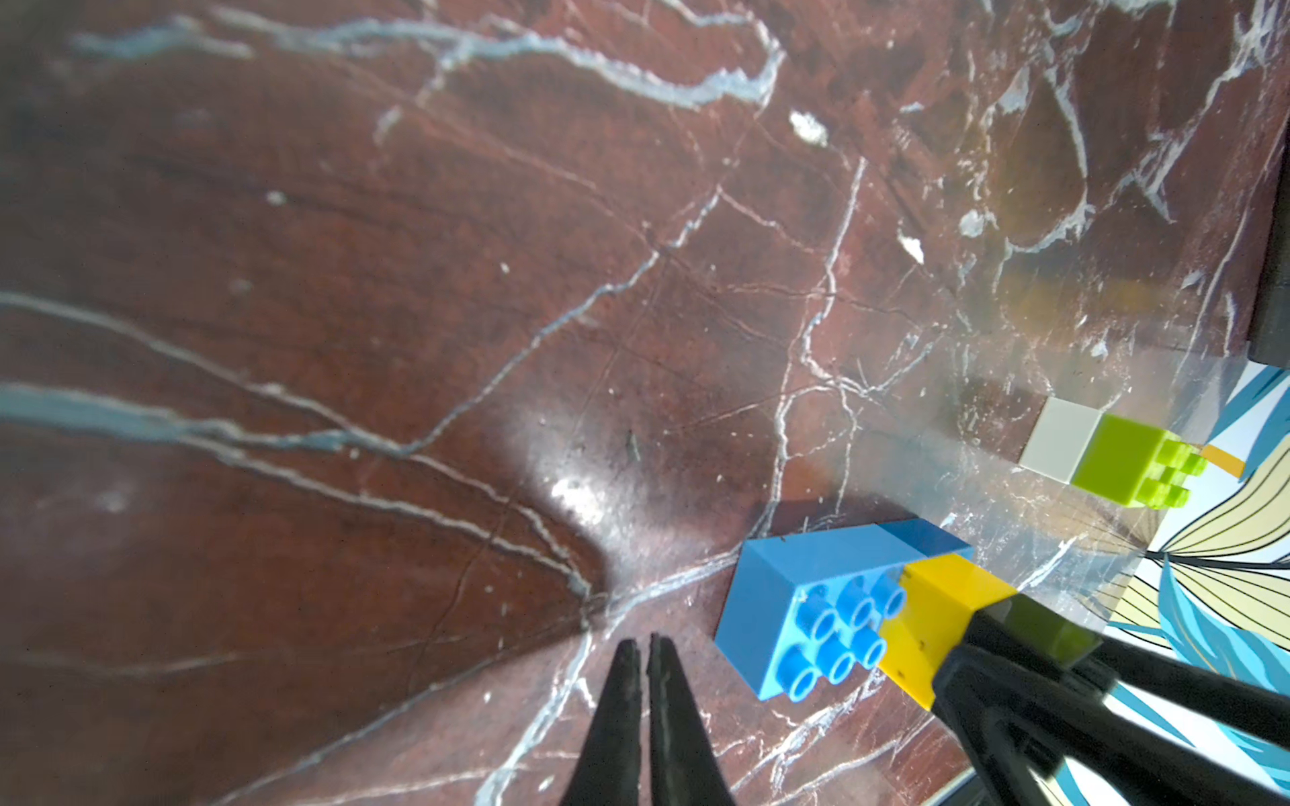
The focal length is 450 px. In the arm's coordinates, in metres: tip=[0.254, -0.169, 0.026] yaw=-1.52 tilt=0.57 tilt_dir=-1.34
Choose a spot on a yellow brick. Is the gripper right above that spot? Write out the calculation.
Yellow brick: pixel (934, 614)
Going straight down, the gripper lands at: (615, 615)
Error right in the image ~ 0.096 m
Error up in the image ~ -0.026 m
Image right, in the arm's axes = (cos(yaw), sin(yaw)) = (cos(-1.52), sin(-1.52)) = (0.051, -0.999)
Image up, in the arm's axes = (-sin(yaw), cos(yaw)) = (0.999, 0.051)
Move = error right * image right + error up * image up = 0.096 * (0.051, -0.999) + (-0.026) * (0.999, 0.051) = (-0.021, -0.097) m
Goal = tip + move = (0.254, -0.169) + (-0.021, -0.097) = (0.233, -0.266) m
Distance to move = sqrt((-0.021)**2 + (-0.097)**2) = 0.099 m
Lined up (within 0.02 m)? 0.099 >= 0.02, so no
